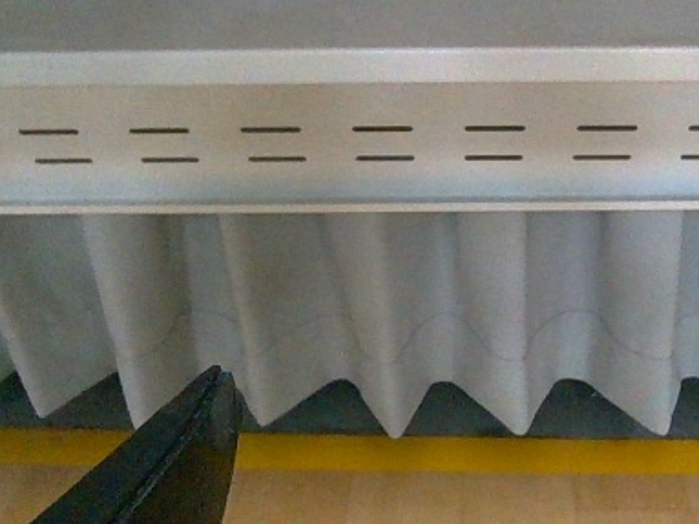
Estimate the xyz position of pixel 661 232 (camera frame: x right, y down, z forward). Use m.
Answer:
(0.292, -0.027, 0.652)

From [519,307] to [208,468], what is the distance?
64.6cm

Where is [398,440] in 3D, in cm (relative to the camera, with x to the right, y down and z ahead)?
(5.5, 19.0, 79.2)

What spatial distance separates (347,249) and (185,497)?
60.2cm

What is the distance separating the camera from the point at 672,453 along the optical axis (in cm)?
72.9

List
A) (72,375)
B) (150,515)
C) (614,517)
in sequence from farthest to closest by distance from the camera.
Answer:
(72,375), (614,517), (150,515)

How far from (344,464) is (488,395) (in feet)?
0.548

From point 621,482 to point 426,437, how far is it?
0.676ft

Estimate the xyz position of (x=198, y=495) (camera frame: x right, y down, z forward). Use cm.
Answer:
(-1.7, 2.7, 9.0)

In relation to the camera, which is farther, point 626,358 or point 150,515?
point 626,358

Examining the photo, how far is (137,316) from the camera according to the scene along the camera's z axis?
0.775 m

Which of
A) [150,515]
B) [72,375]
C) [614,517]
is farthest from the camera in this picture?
[72,375]

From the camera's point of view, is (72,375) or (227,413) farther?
(72,375)

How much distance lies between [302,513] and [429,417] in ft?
0.537

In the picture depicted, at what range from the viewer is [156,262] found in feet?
2.476

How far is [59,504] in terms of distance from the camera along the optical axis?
0.077 metres

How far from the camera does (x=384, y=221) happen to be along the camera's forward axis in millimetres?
668

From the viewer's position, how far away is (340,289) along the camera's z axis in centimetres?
77.5

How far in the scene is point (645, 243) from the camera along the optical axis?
2.175 ft

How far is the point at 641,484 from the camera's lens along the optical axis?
0.719m

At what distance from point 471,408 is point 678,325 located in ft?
0.794

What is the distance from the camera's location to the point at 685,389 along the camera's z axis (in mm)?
755
